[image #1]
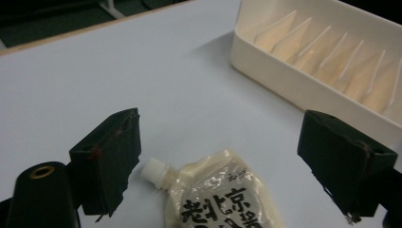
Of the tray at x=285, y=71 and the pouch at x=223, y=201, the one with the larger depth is the tray.
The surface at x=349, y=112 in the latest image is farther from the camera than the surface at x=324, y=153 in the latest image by 5.3 inches.
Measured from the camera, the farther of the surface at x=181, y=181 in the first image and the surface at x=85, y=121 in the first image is the surface at x=85, y=121 in the first image.
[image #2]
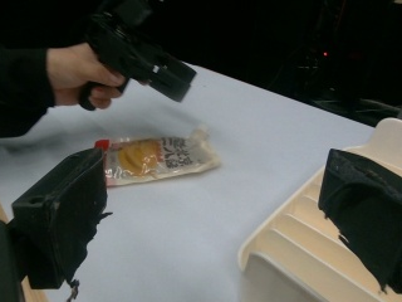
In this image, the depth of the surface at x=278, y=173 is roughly 14.0 inches.
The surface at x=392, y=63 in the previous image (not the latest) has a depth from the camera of 10.4 inches.
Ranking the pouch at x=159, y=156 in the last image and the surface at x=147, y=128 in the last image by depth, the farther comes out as the surface at x=147, y=128 in the last image.
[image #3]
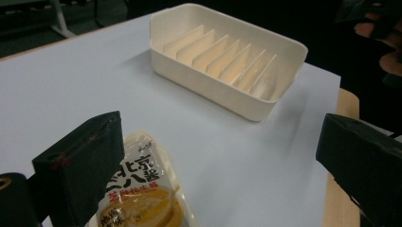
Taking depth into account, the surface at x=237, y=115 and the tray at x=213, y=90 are 2.2 inches apart.
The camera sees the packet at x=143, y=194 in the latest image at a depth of 7.7 inches.
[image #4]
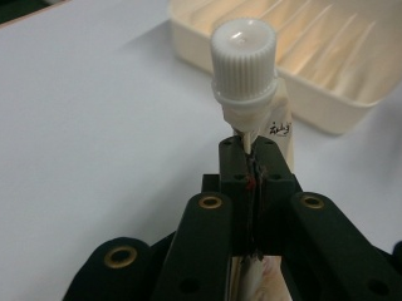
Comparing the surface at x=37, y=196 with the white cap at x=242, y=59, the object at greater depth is the surface at x=37, y=196.
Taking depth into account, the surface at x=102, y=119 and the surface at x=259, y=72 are 8.4 inches apart.
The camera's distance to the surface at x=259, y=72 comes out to 2.9 inches.
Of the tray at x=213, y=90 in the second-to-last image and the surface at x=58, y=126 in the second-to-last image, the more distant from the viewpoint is the tray at x=213, y=90 in the second-to-last image.
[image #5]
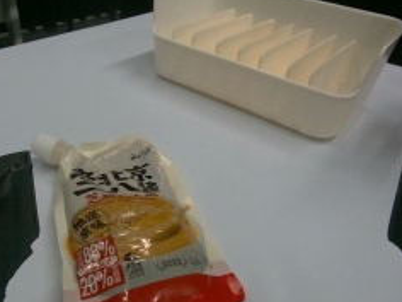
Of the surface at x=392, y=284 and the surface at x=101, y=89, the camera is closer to the surface at x=392, y=284.
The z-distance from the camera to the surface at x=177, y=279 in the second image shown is 9.1 inches.
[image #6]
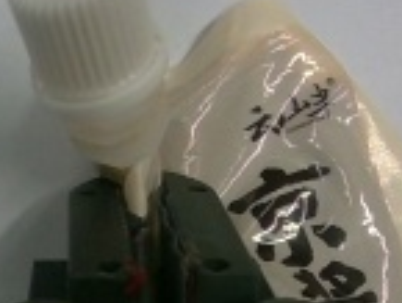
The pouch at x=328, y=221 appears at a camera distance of 3.8 inches.
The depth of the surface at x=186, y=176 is 3.8 inches.
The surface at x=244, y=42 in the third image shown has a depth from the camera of 14.7 inches.
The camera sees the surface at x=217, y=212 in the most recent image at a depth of 3.4 inches.
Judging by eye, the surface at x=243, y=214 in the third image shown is 8.5 inches from the camera.
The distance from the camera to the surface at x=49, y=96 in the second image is 12.5 inches.
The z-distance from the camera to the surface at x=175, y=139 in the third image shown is 10.7 inches.
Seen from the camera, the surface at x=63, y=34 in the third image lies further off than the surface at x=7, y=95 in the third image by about 47.1 inches.
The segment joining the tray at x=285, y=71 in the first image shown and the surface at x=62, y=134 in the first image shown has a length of 9.4 inches.
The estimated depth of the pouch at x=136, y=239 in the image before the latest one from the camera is 7.9 inches.
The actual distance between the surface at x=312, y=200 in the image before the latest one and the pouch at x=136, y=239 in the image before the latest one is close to 5.6 inches.
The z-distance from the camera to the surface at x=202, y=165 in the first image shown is 7.1 inches.
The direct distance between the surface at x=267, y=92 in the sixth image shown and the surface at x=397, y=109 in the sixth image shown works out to 1.6 inches.
